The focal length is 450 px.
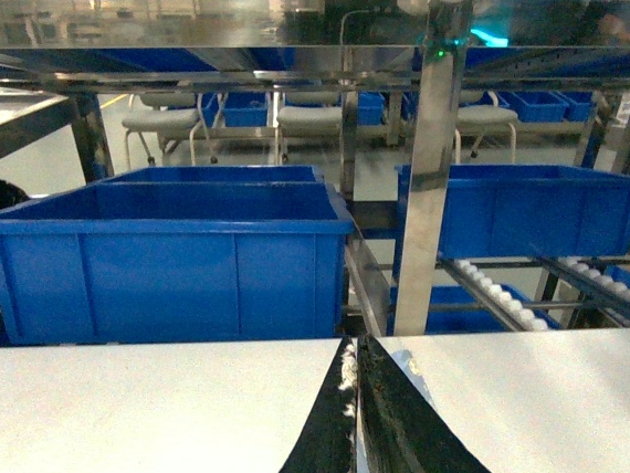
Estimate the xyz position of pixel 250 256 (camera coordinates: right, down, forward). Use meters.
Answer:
(-0.079, 0.025, 0.553)

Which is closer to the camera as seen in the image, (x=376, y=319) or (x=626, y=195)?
(x=376, y=319)

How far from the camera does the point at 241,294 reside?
568 mm

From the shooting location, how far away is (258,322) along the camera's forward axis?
1.908ft

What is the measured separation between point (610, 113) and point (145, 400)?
1214mm

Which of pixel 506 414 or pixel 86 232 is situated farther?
pixel 86 232

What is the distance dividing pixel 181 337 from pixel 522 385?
412 millimetres

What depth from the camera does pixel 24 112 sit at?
0.931 metres

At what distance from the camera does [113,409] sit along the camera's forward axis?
429mm

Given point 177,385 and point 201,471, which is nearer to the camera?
point 201,471

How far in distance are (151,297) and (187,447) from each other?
0.227 m

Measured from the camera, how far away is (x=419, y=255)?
481 mm

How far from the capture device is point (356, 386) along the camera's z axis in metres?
0.081

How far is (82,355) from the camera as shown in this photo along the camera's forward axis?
48.9 cm

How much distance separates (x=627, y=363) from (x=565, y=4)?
377 millimetres

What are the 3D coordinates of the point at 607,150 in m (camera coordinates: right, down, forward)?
(0.792, -0.233, 1.198)

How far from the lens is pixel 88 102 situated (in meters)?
1.085

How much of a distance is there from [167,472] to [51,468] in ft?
0.325

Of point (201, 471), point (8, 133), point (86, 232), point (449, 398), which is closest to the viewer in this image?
point (201, 471)

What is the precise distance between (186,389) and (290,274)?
0.186 metres

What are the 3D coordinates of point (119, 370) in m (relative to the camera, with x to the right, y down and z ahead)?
(-0.209, 0.145, 0.473)

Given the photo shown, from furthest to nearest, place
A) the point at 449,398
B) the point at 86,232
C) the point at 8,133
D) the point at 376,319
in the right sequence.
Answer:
the point at 8,133
the point at 376,319
the point at 86,232
the point at 449,398

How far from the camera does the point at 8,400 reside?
17.21 inches
